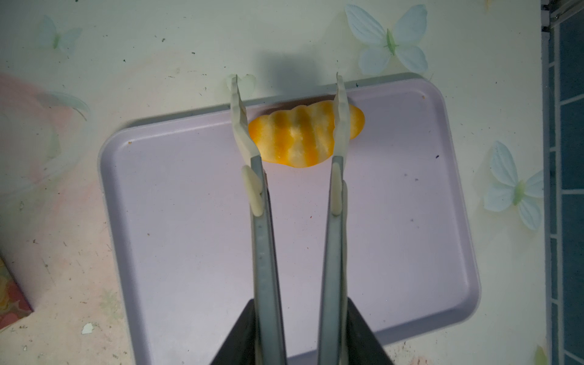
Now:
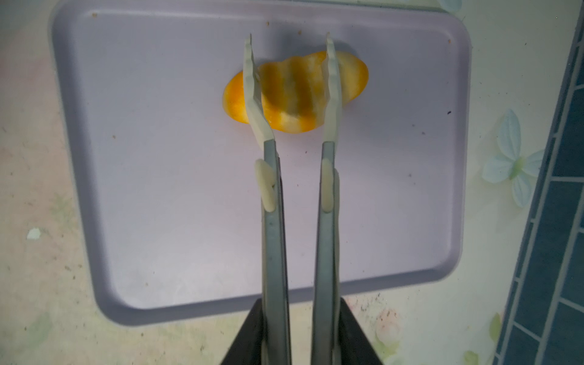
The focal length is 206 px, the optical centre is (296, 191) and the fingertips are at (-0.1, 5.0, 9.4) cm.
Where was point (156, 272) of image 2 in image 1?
[189, 349]
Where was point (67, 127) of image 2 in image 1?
[112, 233]
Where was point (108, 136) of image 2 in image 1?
[144, 234]
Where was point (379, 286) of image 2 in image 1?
[403, 335]
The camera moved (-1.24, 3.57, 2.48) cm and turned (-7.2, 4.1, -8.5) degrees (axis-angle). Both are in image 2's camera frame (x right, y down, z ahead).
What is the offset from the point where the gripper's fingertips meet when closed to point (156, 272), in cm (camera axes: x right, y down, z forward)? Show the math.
Match in image 1: (189, 349)
Lens distortion: small, but non-square pixels can throw off triangulation
Estimated depth: about 19.9 cm
Right of the camera: about -13.7 cm
Down from the camera: about 7.3 cm
Offset = (right, down, depth) - fingertips = (-13.7, 7.3, 19.9) - (-0.1, 5.0, 9.4) = (-13.6, 2.3, 10.5) cm
Between the fingers? no
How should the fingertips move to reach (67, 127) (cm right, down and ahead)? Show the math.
Match in image 1: (112, 233)
Lens distortion: small, but non-square pixels can throw off triangulation
Estimated depth: about 16.9 cm
Right of the camera: about -18.9 cm
Down from the camera: about -5.0 cm
Offset = (right, down, depth) - fingertips = (-18.9, -5.0, 16.9) - (-0.1, 5.0, 9.4) = (-18.8, -10.0, 7.5) cm
Between the fingers? no
